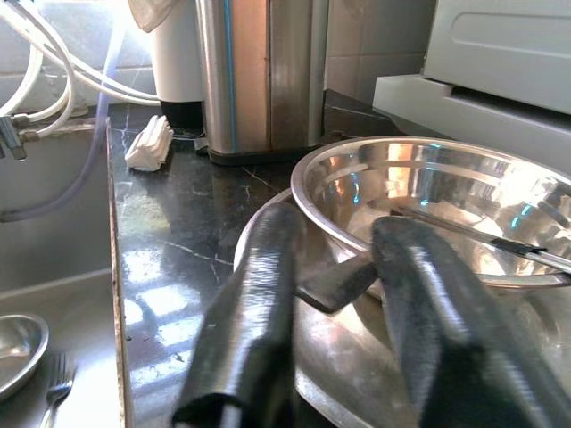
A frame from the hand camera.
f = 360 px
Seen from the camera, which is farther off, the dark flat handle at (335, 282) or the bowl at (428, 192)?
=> The bowl.
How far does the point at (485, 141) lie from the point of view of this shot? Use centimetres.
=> 42 centimetres.
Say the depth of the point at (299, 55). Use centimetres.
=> 30 centimetres.
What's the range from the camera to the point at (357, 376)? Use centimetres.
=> 14 centimetres.
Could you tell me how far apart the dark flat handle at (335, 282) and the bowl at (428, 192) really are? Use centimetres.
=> 15 centimetres.
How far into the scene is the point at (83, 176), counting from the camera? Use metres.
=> 0.46 metres.
